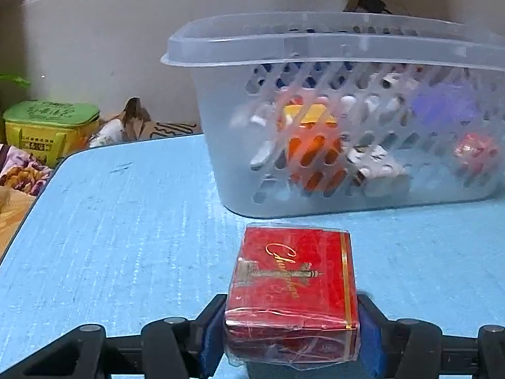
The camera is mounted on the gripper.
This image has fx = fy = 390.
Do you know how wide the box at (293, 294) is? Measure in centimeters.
4.6cm
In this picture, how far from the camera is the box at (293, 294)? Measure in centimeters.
13.6cm
